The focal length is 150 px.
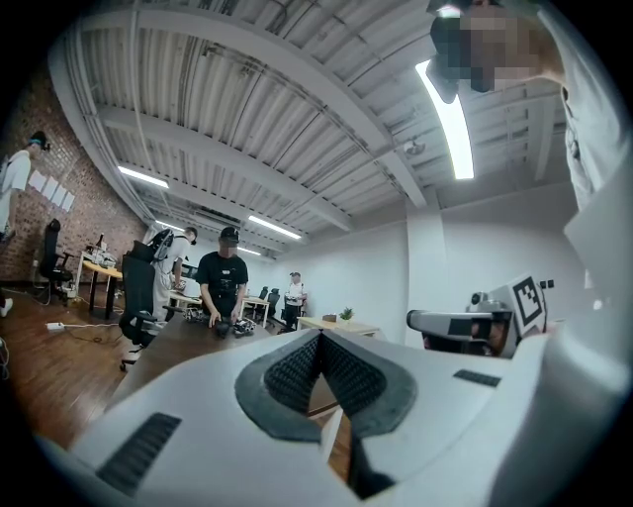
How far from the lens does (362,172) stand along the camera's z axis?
2.059m

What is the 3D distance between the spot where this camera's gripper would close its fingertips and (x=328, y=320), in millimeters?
2560

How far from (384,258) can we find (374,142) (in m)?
1.867

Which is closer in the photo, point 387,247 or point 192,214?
point 387,247

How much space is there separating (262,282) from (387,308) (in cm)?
481.1

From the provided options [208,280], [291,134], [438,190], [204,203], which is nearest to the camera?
[208,280]

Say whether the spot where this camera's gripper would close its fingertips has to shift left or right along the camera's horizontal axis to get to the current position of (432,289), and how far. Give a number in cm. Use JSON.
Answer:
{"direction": "right", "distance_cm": 149.1}

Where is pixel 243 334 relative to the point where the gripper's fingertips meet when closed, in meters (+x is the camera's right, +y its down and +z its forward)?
(-0.572, 0.567, 0.896)

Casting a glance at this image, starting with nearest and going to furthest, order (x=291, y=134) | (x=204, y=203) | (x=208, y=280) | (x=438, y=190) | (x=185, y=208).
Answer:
(x=208, y=280)
(x=291, y=134)
(x=438, y=190)
(x=204, y=203)
(x=185, y=208)

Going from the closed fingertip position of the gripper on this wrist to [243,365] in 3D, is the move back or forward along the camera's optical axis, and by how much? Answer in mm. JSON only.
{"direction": "back", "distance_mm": 45}

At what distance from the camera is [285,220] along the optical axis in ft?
12.711

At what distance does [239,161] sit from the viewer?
185.4 cm

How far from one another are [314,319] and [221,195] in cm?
334.7

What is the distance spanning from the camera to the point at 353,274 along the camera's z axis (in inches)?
115.81

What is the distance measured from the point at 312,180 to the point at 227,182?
172.9cm

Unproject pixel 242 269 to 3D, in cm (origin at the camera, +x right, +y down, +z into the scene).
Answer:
(-74.3, 16.1, 140.3)

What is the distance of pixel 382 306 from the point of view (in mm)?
2318

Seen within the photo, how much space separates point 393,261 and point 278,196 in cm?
253.4

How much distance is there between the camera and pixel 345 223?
3.101 meters

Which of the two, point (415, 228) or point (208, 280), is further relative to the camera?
point (415, 228)

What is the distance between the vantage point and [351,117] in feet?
3.450

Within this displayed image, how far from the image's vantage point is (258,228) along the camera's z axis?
14.844 ft

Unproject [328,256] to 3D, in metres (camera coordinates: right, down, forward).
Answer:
(0.283, 0.078, 3.600)

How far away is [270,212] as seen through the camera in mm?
3590

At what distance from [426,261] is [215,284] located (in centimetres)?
251.8

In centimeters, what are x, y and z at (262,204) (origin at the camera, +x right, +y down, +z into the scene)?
(-126.5, -114.5, 327.0)

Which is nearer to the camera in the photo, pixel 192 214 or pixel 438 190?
pixel 438 190
